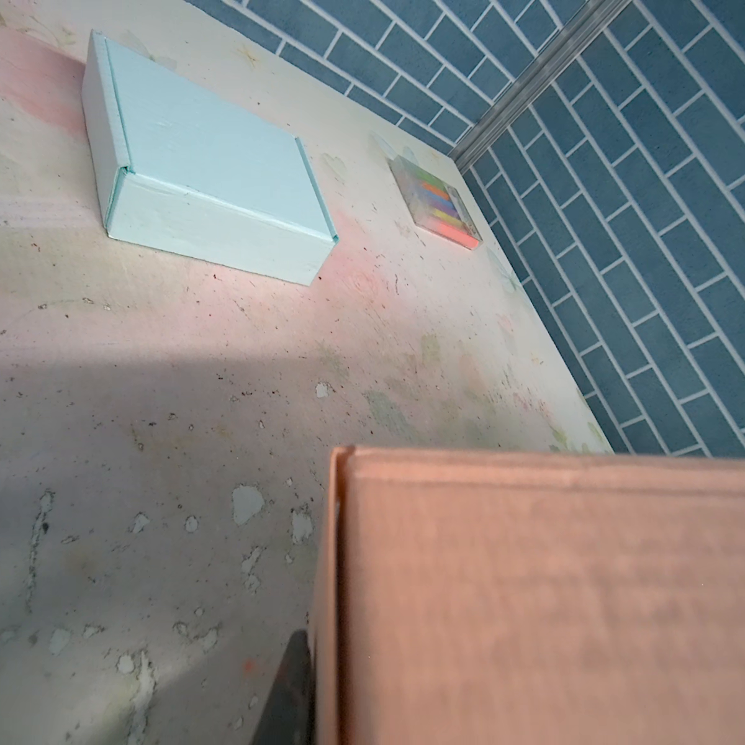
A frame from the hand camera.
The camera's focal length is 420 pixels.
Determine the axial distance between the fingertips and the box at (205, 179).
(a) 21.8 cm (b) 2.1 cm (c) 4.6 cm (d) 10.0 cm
(a)
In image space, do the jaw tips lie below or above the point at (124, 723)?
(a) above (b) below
(a)
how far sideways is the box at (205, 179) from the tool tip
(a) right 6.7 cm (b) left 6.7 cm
(b)
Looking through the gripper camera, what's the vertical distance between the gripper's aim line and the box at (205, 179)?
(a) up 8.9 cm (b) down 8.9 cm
(a)
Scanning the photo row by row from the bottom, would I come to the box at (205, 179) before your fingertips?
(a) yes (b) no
(b)
